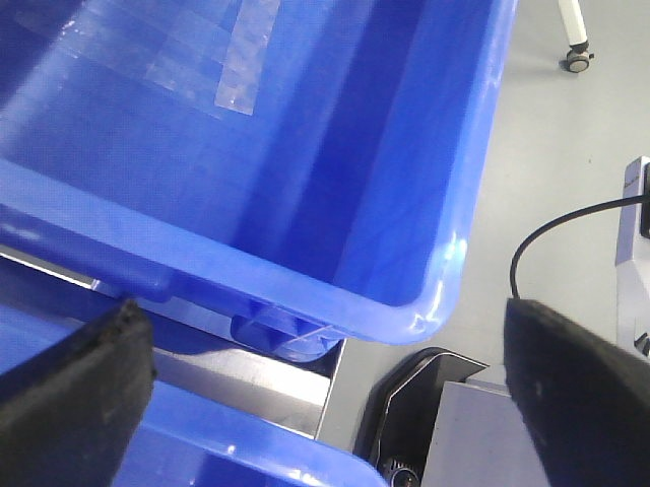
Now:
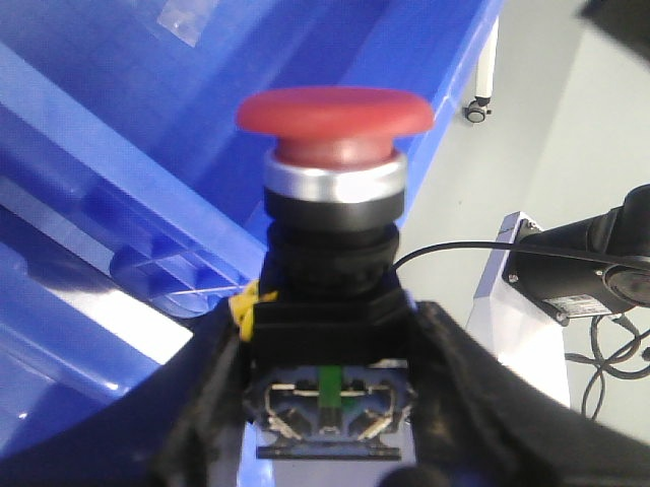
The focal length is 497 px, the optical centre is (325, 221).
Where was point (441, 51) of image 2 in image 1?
[473, 33]
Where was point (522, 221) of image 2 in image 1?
[647, 167]
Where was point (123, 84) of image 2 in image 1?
[201, 169]
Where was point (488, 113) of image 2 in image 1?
[590, 57]
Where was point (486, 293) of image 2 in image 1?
[628, 256]
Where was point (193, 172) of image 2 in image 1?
[279, 224]
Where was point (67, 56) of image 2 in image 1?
[150, 161]
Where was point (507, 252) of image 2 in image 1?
[638, 205]
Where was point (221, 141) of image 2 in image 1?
[298, 189]
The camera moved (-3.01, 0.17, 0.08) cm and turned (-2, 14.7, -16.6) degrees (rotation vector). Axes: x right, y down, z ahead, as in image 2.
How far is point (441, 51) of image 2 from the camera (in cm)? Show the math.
In image 1: (473, 33)
Lens distortion: small
Without the rotation = (473, 33) rotated by (2, -14.7, 16.6) degrees = (391, 54)
Disparity in x = 391 - 441 = -50 px
Pixels from centre = 391 - 325 = 66 px
Depth = (focal length * move right - pixels from centre * move ahead) / disparity = (497 * (-3.01) - 66 * 0.08) / (-50) = (-1495.97 - 5.28) / (-50) = -1501.25 / (-50) = 30.0 cm
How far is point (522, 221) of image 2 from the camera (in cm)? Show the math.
In image 1: (647, 167)
Lens distortion: small
Without the rotation = (647, 167) rotated by (2, -14.7, 16.6) degrees = (494, 223)
Disparity in x = 494 - 522 = -28 px
Pixels from centre = 494 - 325 = 169 px
Depth = (focal length * move right - pixels from centre * move ahead) / disparity = (497 * (-3.01) - 169 * 0.08) / (-28) = (-1495.97 - 13.52) / (-28) = -1509.49 / (-28) = 53.9 cm
